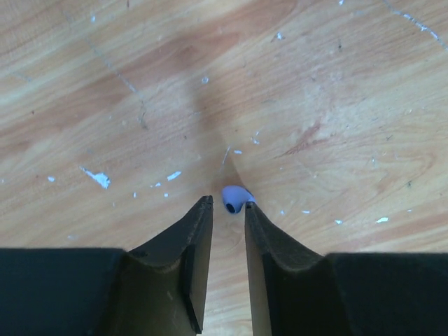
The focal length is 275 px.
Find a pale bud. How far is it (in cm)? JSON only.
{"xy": [235, 197], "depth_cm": 15.1}
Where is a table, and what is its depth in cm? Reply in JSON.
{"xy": [315, 106], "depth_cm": 13.6}
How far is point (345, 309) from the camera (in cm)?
3.0
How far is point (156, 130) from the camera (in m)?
0.142
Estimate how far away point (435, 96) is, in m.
0.134
